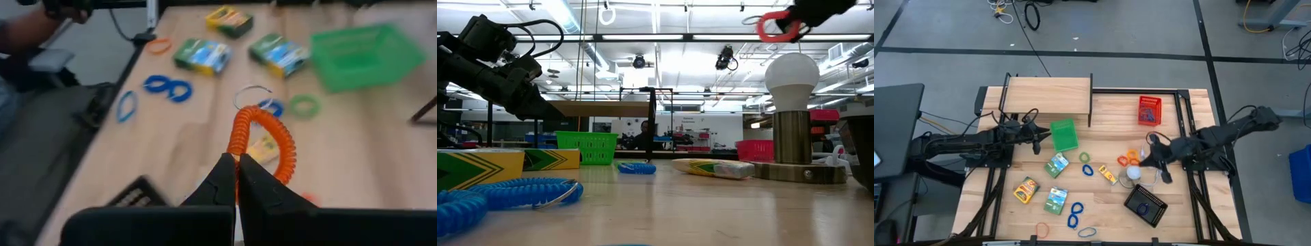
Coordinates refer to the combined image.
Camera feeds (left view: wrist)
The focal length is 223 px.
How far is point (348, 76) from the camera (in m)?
0.356
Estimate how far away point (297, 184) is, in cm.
30.9
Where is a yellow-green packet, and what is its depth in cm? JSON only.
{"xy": [229, 19], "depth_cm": 52.8}
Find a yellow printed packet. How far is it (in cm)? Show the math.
Position in the image: (261, 147)
Edge pixels: (256, 140), (271, 160)
Size in pixels = √((271 − 256)² + (160 − 140)²) = 25 px
Physical size ≈ 3.6 cm
Depth = focal length × physical size ÷ size in pixels = 223 × 3.6 ÷ 25 = 32.1 cm
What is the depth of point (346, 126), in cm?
35.6
